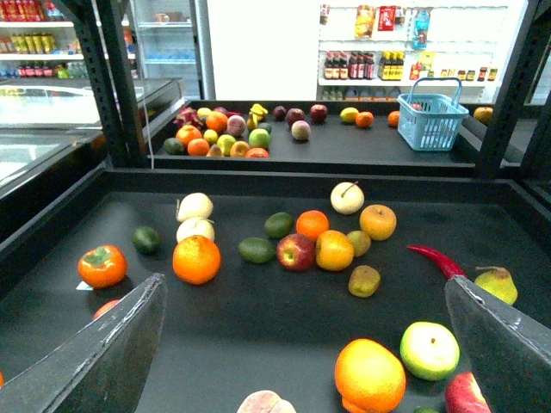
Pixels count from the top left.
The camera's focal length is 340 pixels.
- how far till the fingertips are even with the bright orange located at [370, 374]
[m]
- 0.210 m or so.
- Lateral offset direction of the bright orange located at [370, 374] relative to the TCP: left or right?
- That's right.
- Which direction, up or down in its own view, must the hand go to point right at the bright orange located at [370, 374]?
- Down, toward the bright orange located at [370, 374].
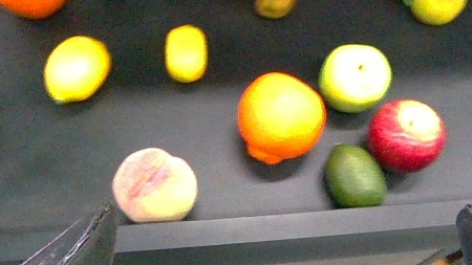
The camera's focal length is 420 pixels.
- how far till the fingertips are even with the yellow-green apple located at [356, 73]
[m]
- 0.365 m or so.
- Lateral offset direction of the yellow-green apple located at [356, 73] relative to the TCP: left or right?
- That's right.
